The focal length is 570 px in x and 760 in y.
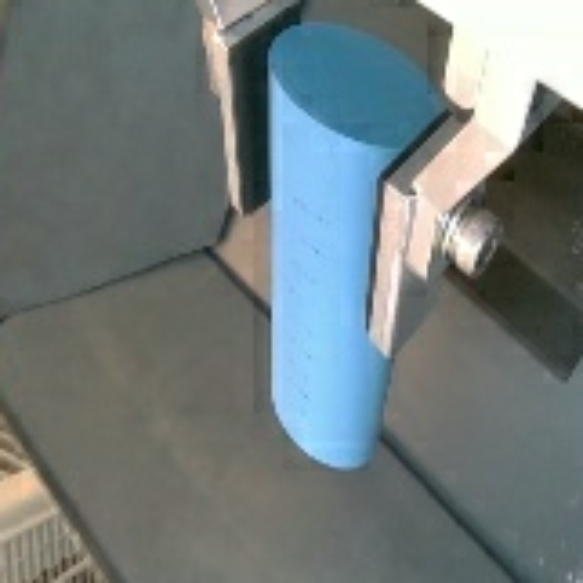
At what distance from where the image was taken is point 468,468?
1.383ft

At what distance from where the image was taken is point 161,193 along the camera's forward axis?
51.1 centimetres

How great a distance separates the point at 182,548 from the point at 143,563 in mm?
32

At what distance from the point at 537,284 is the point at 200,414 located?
0.895ft

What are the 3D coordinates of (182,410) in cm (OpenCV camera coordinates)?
(-9.2, 7.7, 47.8)

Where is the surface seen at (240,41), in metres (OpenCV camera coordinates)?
(-0.012, -0.043, 0.133)

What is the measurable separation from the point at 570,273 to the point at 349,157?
0.31 metres

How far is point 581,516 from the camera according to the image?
379mm

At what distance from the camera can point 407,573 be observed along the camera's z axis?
0.41 metres

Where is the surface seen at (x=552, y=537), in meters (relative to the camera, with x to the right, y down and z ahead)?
(0.187, 0.132, 0.391)

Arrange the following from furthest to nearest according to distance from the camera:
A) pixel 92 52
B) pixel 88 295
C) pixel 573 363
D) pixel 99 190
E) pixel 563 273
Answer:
1. pixel 88 295
2. pixel 99 190
3. pixel 92 52
4. pixel 563 273
5. pixel 573 363

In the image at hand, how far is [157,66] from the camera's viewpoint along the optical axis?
471 mm

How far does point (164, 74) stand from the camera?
474mm

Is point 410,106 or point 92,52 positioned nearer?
point 410,106

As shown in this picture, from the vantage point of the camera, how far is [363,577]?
1.341 ft

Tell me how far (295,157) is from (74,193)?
425mm

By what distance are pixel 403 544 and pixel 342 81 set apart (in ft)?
1.14

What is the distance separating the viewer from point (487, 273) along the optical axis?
38.0cm

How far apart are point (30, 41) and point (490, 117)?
445 mm

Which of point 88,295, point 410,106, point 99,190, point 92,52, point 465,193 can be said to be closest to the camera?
point 465,193

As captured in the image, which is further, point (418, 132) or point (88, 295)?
point (88, 295)

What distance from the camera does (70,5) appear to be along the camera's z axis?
0.45 m

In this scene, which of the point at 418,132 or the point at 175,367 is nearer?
the point at 418,132
